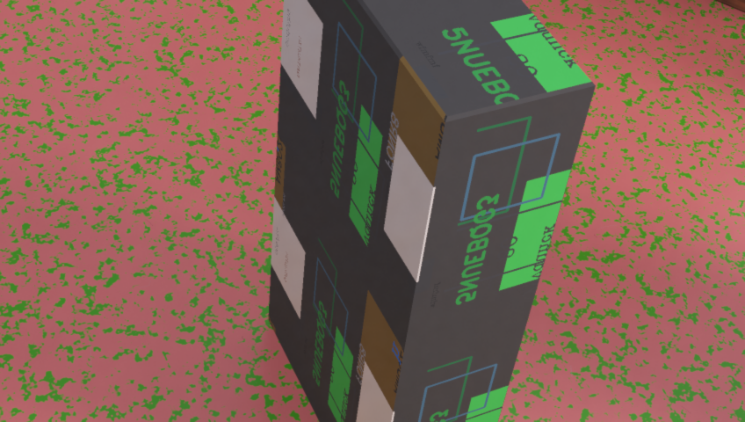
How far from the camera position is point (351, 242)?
1.103 ft

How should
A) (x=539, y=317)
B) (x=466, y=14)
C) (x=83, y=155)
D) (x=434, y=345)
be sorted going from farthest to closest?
(x=83, y=155)
(x=539, y=317)
(x=434, y=345)
(x=466, y=14)

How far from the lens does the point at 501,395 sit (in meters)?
0.360

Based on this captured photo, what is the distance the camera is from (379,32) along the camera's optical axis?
0.282m

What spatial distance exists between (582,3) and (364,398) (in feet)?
1.009

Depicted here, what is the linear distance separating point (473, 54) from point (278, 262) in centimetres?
15.2

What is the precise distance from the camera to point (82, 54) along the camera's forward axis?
1.760 ft

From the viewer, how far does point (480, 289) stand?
1.033ft

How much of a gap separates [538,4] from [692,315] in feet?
0.653

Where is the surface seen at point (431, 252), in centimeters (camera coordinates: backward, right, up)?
(-29.4, 1.4, -1.0)

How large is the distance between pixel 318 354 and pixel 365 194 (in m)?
0.092

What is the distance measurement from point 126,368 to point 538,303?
0.155 m

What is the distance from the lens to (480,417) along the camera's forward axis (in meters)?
0.364

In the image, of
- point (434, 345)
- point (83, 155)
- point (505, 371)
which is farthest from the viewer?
point (83, 155)

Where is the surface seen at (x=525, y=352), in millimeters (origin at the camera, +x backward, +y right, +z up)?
(-441, 56, -52)

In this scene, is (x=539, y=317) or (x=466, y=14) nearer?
(x=466, y=14)

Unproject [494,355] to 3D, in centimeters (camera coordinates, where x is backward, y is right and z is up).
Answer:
(-34.2, 3.5, -4.1)

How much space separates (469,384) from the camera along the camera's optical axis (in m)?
0.347

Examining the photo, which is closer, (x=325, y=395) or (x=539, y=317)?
(x=325, y=395)

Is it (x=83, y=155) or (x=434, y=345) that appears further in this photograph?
(x=83, y=155)

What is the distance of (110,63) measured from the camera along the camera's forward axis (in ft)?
1.752

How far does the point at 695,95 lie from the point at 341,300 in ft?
0.876

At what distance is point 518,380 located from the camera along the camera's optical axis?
43.2 centimetres
